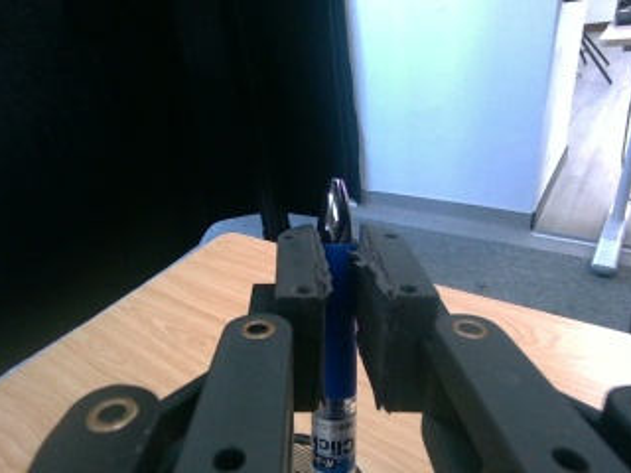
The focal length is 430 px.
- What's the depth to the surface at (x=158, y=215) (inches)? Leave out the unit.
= 52.9
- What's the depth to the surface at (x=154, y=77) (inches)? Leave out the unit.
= 49.8
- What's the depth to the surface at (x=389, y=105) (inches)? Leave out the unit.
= 70.8
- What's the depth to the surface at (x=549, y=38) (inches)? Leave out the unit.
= 56.4
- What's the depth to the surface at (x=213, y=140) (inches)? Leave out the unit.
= 58.9
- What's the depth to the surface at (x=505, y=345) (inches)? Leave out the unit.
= 2.6
